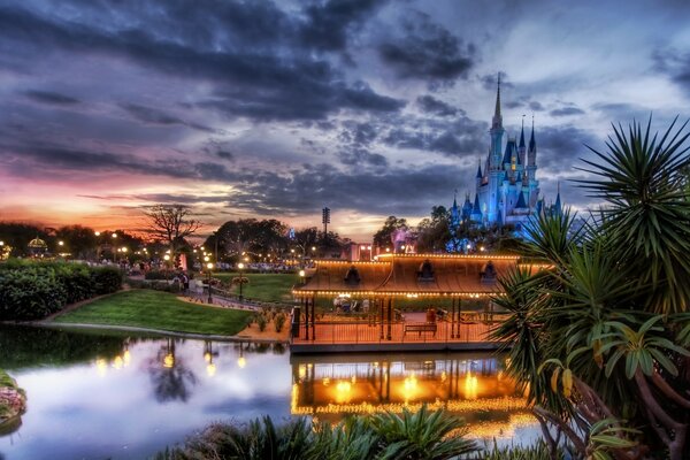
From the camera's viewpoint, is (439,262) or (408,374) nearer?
(408,374)

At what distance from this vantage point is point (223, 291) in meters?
41.7

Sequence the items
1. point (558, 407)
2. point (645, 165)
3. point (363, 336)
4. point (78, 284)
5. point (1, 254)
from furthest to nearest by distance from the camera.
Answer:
point (1, 254) → point (78, 284) → point (363, 336) → point (558, 407) → point (645, 165)

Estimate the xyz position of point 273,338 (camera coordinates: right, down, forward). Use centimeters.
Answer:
(-419, 634, 2525)

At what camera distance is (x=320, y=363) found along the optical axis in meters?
20.4

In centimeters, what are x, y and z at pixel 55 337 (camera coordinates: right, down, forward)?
(-1698, 631, 2542)

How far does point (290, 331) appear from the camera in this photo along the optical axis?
24688 millimetres

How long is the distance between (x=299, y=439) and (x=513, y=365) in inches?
157

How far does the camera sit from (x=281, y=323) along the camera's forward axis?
26922 mm

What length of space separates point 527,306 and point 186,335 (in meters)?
23.5

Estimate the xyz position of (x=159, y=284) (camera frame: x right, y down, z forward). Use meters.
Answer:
(-16.88, 4.96, 39.34)

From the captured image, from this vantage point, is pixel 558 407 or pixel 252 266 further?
pixel 252 266

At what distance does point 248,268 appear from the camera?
211 ft

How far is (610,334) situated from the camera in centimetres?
504

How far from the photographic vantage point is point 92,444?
11781 mm

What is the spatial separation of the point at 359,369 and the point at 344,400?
403cm

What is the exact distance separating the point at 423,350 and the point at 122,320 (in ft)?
68.1

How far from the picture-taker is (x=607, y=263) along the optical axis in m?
5.96

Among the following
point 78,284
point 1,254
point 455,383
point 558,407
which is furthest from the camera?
point 1,254

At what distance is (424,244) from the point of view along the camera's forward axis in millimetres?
72500

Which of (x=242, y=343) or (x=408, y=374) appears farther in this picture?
(x=242, y=343)

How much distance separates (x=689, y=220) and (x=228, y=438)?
6.50 metres

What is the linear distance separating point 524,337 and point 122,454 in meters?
10.4
